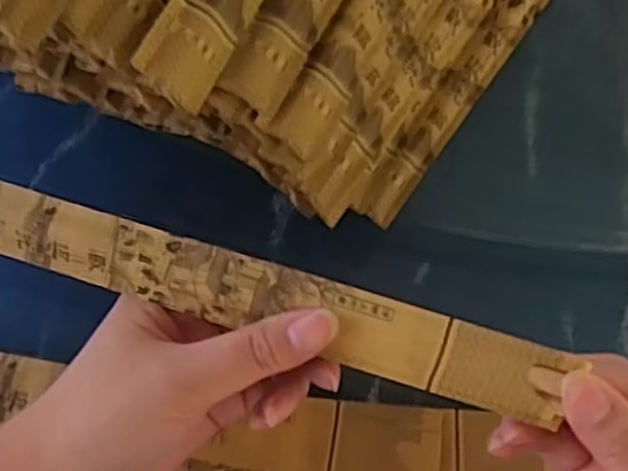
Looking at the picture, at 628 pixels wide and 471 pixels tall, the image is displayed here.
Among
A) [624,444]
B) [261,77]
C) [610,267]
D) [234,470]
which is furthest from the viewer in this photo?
[610,267]

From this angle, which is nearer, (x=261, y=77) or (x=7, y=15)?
(x=7, y=15)

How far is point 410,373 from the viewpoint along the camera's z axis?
25.1 cm

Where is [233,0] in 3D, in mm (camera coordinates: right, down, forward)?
(-28, -81, 264)

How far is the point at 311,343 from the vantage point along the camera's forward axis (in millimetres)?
245

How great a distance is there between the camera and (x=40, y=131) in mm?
359

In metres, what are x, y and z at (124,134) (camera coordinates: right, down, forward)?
(-0.095, -0.050, 0.371)

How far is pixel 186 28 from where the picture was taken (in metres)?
0.252

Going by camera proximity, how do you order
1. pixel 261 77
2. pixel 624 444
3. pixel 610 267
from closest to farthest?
pixel 624 444 → pixel 261 77 → pixel 610 267

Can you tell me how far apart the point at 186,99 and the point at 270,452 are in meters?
0.154

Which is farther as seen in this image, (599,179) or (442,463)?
(599,179)

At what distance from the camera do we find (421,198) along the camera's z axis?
36.7 centimetres

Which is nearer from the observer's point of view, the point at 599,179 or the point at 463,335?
the point at 463,335

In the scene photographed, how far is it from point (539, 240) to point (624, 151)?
0.197ft

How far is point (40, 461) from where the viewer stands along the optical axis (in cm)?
24.5

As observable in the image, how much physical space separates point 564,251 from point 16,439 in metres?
0.260

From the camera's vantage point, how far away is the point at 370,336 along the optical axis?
0.247 m

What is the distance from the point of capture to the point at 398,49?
308mm

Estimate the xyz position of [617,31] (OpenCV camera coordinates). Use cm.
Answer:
(15.0, -10.1, 40.0)

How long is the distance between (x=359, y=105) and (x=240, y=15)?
59mm

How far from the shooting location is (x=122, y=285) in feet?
0.874

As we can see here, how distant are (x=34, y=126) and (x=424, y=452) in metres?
0.236
